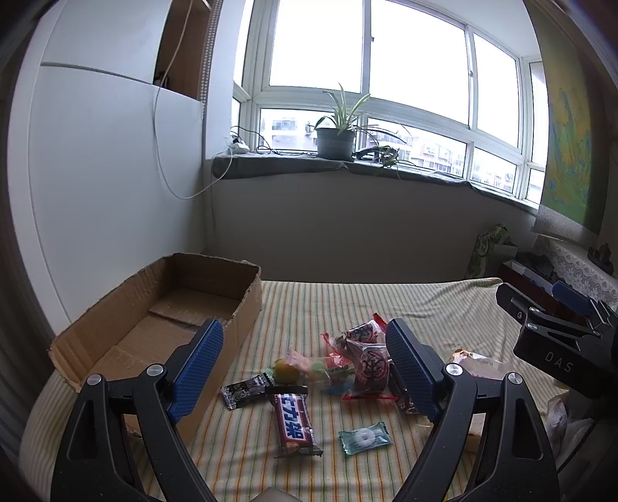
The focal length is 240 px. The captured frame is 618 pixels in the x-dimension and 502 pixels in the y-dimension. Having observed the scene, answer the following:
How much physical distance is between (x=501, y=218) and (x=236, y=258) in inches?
45.88

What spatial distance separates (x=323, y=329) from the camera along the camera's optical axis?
30.7 cm

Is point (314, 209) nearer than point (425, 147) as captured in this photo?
Yes

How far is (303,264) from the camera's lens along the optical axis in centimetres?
85.8

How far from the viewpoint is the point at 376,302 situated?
1.209ft

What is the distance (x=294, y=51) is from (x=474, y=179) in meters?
1.631

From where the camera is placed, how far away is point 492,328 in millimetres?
298

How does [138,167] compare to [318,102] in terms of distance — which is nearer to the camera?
[138,167]

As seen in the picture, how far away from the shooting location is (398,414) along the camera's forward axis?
0.187m

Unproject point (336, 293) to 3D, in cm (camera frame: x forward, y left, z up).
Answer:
(38.2, -5.2, -6.0)

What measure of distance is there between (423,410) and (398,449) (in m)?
0.156

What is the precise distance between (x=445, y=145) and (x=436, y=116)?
0.769 feet

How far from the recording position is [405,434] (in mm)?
164

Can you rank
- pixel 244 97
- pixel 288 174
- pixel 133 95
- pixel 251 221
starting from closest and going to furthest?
1. pixel 133 95
2. pixel 288 174
3. pixel 251 221
4. pixel 244 97

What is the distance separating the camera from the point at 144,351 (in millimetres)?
226

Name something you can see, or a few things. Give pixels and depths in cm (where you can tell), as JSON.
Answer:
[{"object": "round yellow sweet", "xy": [285, 372], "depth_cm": 22.4}, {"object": "black wrapper", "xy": [244, 390], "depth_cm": 20.3}, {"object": "grey windowsill", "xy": [278, 164], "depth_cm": 72.3}, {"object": "brown cardboard box", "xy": [162, 309], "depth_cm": 29.9}, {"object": "white ring candy", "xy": [364, 437]}, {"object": "longer brown chocolate bar", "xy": [294, 423], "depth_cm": 16.3}]

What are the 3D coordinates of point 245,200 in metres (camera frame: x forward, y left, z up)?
(0.768, 0.198, 0.188)

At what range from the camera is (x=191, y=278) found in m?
0.352
